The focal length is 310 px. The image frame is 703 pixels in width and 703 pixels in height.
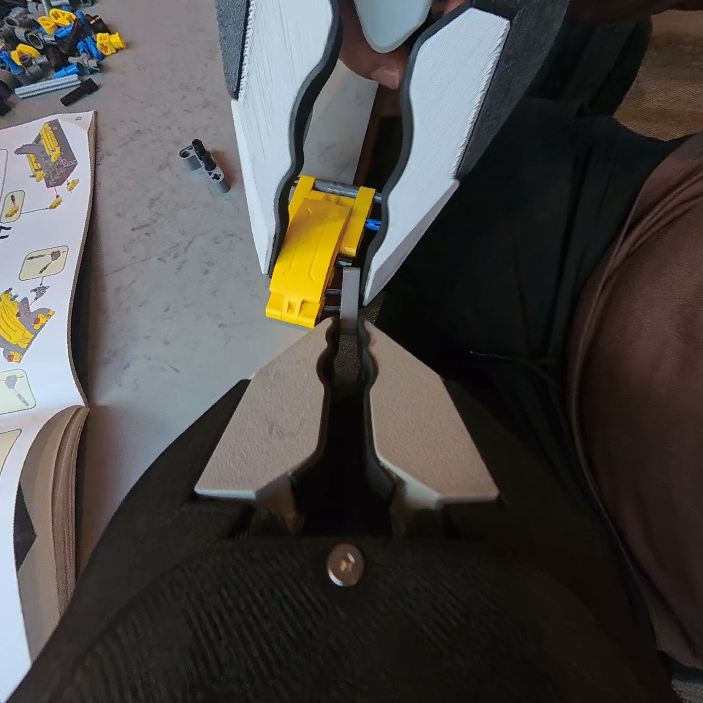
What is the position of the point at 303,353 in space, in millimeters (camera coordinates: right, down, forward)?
(-17, 1, 107)

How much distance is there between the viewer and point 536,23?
0.087m

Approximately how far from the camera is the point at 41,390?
0.134 meters

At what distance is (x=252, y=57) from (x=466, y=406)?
0.410 ft

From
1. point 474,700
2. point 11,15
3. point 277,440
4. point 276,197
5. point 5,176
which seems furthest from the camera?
point 11,15

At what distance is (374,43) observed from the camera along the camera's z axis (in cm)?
11.2

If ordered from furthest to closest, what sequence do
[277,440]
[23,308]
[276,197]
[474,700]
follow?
1. [23,308]
2. [276,197]
3. [277,440]
4. [474,700]

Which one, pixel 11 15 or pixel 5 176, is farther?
pixel 11 15

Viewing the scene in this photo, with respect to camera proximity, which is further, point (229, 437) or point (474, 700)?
point (229, 437)

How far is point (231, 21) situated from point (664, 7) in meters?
0.261

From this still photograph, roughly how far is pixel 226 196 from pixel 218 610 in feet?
0.590

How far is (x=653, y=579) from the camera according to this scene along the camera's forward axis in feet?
0.616

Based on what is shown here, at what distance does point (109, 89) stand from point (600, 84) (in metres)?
0.846

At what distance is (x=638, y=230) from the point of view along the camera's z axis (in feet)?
0.711

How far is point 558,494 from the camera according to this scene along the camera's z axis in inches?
2.56

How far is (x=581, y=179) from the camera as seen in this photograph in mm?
241

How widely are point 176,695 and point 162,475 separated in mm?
39

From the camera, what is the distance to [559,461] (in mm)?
215

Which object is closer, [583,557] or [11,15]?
[583,557]

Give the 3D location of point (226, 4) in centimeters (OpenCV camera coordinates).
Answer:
(-3.7, -10.2, 8.9)

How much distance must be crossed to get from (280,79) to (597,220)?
9.75 inches

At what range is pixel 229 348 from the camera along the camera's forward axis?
5.68 inches

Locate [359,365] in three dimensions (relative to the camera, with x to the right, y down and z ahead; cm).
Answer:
(0.3, 0.7, 14.5)
